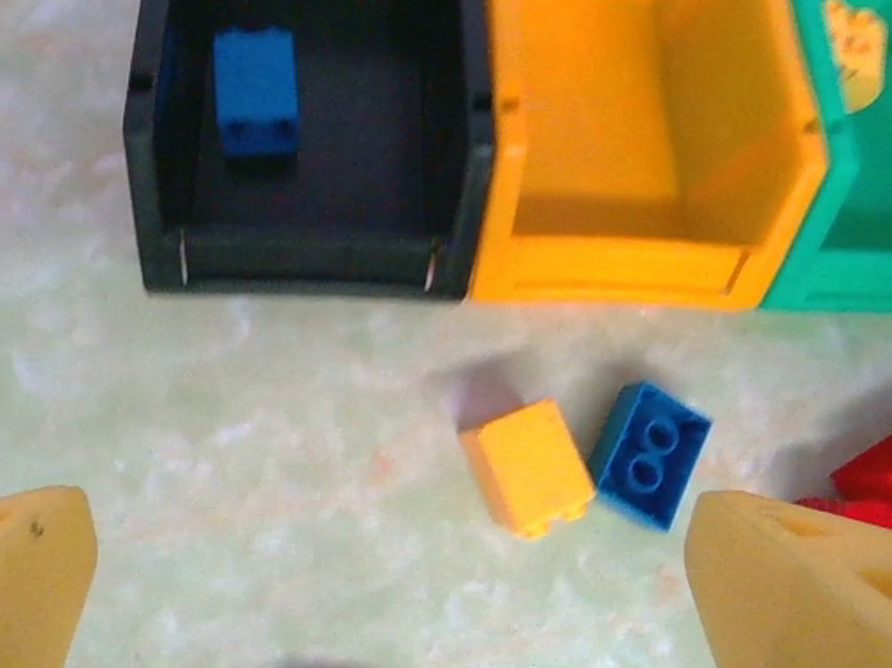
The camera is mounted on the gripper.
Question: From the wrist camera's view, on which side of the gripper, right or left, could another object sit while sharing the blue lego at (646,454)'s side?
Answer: right

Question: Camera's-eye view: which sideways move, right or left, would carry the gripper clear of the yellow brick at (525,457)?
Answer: left

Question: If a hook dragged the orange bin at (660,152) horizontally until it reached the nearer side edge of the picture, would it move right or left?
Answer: right

